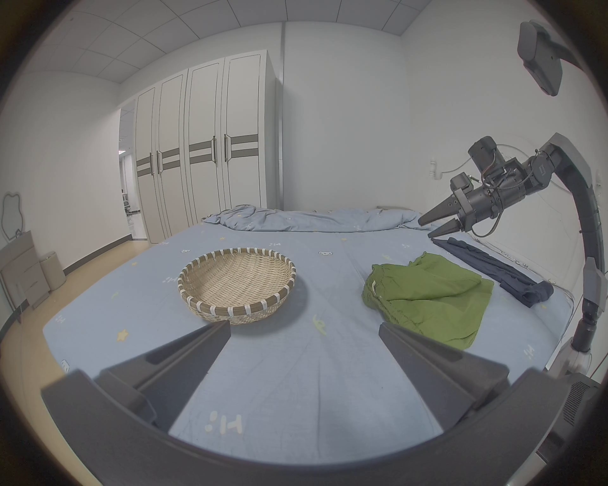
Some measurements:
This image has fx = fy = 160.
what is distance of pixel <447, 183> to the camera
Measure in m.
Pixel <447, 183> sits about 1.027 m away.

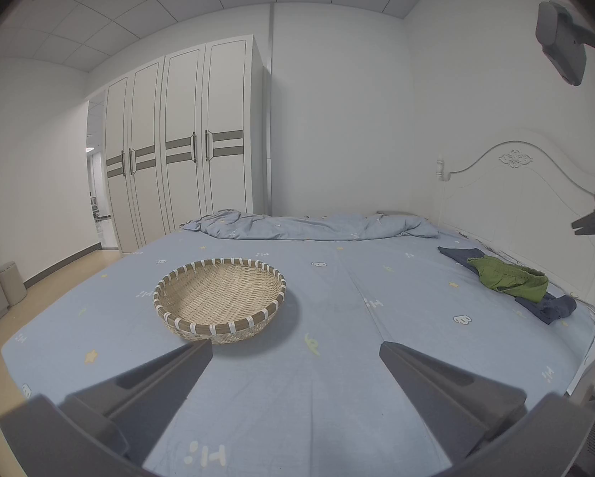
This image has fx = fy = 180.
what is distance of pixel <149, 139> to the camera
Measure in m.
Pixel <149, 139> sits about 1.195 m away.

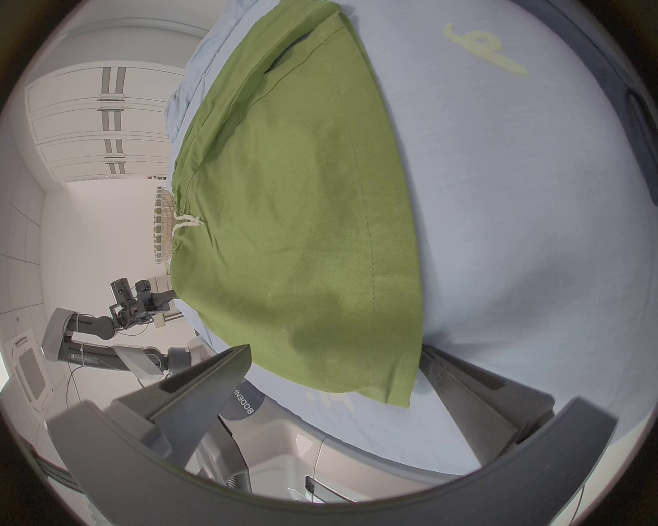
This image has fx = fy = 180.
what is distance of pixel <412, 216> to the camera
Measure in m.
Pixel <412, 216> sits about 0.065 m away.

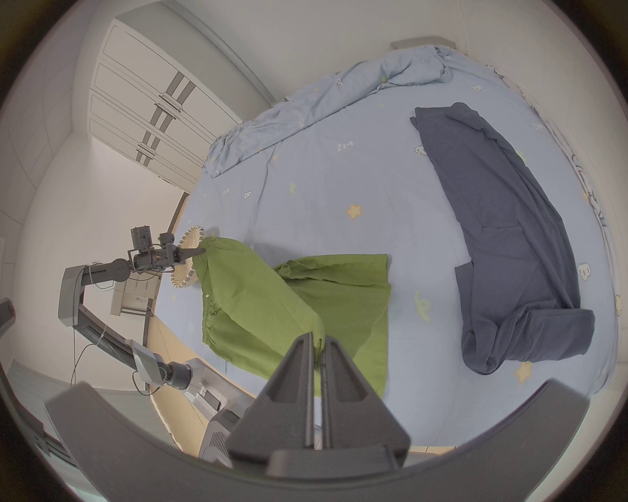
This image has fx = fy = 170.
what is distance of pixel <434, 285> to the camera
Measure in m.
Pixel <434, 285> sits about 0.237 m away.

